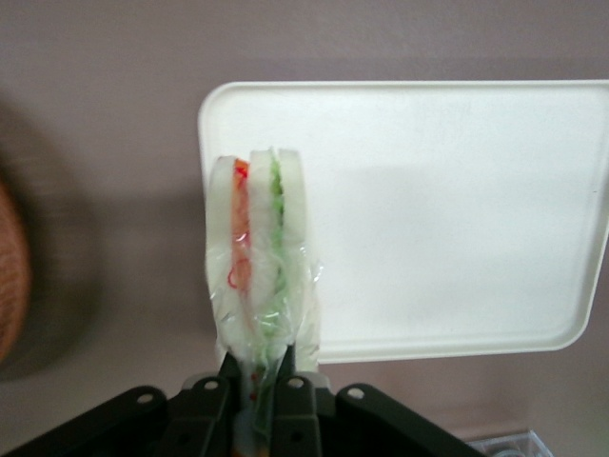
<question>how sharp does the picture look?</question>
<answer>a bit soft and grainy</answer>
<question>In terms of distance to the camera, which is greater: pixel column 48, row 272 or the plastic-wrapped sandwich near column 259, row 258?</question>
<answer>pixel column 48, row 272</answer>
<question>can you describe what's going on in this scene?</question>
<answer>a black gripper is holding a sandwich in clear plastic wrap over the edge of a white tray. the tray is otherwise empty and sits on a greyish surface, with part of a round reddish-brown object at the left edge and a bit of a clear container at the bottom right.</answer>
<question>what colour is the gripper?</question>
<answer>the gripper is black.</answer>
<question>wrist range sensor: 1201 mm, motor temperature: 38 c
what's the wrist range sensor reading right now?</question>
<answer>the wrist range sensor reads 1201 mm.</answer>
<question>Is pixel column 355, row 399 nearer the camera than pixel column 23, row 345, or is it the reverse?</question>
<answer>pixel column 355, row 399</answer>
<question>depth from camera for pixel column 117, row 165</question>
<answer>32 cm</answer>
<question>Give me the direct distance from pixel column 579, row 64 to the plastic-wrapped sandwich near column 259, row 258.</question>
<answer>34 cm</answer>
